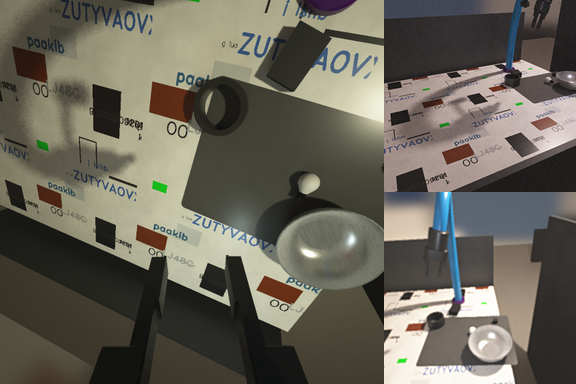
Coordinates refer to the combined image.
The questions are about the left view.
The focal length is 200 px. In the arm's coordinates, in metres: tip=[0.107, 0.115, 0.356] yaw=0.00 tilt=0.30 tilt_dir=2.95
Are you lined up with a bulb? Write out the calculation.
Bulb: pixel (307, 185)
Where the gripper would land: (240, 153)
Error right in the image: about 0.130 m
Error up in the image: about -0.046 m
Image right, in the arm's axes = (cos(yaw), sin(yaw)) = (cos(0.00), sin(0.00)) = (1.000, 0.000)
Image up, in the arm's axes = (-sin(yaw), cos(yaw)) = (0.000, 1.000)
Move = error right * image right + error up * image up = 0.130 * (1.000, 0.000) + (-0.046) * (0.000, 1.000) = (0.130, -0.046) m
Target = tip + move = (0.107, 0.115) + (0.130, -0.046) = (0.237, 0.069) m
Length of the move = sqrt(0.130^2 + (-0.046)^2) = 0.138 m
Lined up (within 0.02 m)? 0.138 >= 0.02, so no
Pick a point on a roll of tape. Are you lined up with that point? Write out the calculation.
Roll of tape: pixel (202, 104)
Where the gripper would land: (240, 153)
Error right in the image: about -0.077 m
Error up in the image: about 0.097 m
Image right, in the arm's axes = (cos(yaw), sin(yaw)) = (cos(0.00), sin(0.00)) = (1.000, 0.000)
Image up, in the arm's axes = (-sin(yaw), cos(yaw)) = (0.000, 1.000)
Move = error right * image right + error up * image up = -0.077 * (1.000, 0.000) + 0.097 * (0.000, 1.000) = (-0.077, 0.097) m
Target = tip + move = (0.107, 0.115) + (-0.077, 0.097) = (0.030, 0.212) m
Length of the move = sqrt((-0.077)^2 + 0.097^2) = 0.124 m
Lined up (within 0.02 m)? 0.124 >= 0.02, so no
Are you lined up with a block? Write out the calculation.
Block: pixel (298, 56)
Where the gripper would land: (240, 153)
Error right in the image: about 0.077 m
Error up in the image: about 0.162 m
Image right, in the arm's axes = (cos(yaw), sin(yaw)) = (cos(0.00), sin(0.00)) = (1.000, 0.000)
Image up, in the arm's axes = (-sin(yaw), cos(yaw)) = (0.000, 1.000)
Move = error right * image right + error up * image up = 0.077 * (1.000, 0.000) + 0.162 * (0.000, 1.000) = (0.077, 0.162) m
Target = tip + move = (0.107, 0.115) + (0.077, 0.162) = (0.184, 0.277) m
Length of the move = sqrt(0.077^2 + 0.162^2) = 0.179 m
Lined up (within 0.02 m)? 0.179 >= 0.02, so no
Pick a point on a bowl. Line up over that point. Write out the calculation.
Bowl: pixel (332, 249)
Where the gripper would land: (240, 153)
Error right in the image: about 0.214 m
Error up in the image: about -0.202 m
Image right, in the arm's axes = (cos(yaw), sin(yaw)) = (cos(0.00), sin(0.00)) = (1.000, 0.000)
Image up, in the arm's axes = (-sin(yaw), cos(yaw)) = (0.000, 1.000)
Move = error right * image right + error up * image up = 0.214 * (1.000, 0.000) + (-0.202) * (0.000, 1.000) = (0.214, -0.202) m
Target = tip + move = (0.107, 0.115) + (0.214, -0.202) = (0.321, -0.087) m
Length of the move = sqrt(0.214^2 + (-0.202)^2) = 0.294 m
Lined up already (within 0.02 m)? 0.294 >= 0.02, so no
